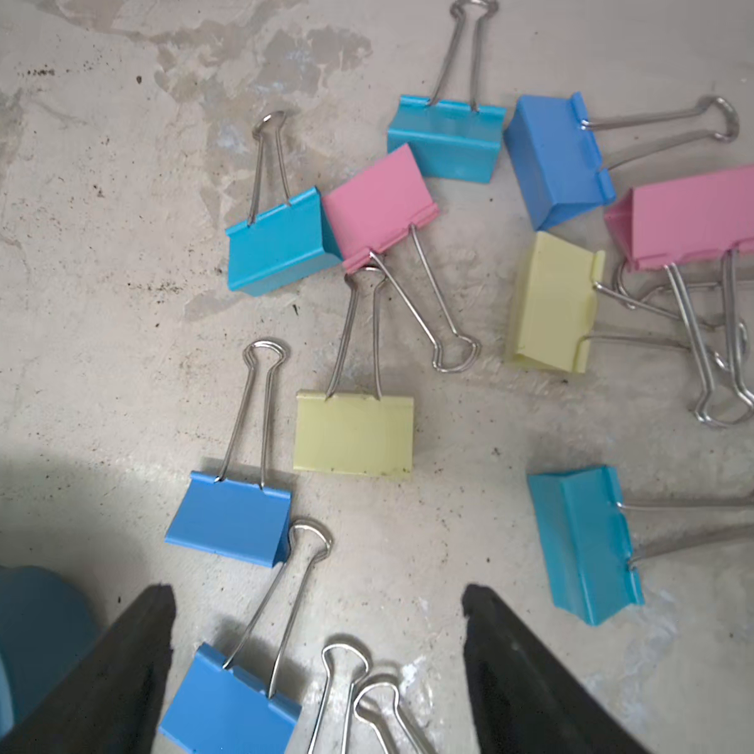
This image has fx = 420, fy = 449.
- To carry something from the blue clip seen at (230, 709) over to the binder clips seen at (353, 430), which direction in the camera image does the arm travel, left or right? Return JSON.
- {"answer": "right"}
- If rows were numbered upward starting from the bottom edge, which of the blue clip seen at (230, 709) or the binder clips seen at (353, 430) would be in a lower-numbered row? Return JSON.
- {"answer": "the blue clip"}
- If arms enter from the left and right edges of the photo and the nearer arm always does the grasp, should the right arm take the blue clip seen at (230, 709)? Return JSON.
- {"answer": "no"}
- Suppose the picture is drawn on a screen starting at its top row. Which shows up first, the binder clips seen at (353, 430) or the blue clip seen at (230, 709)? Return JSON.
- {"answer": "the binder clips"}
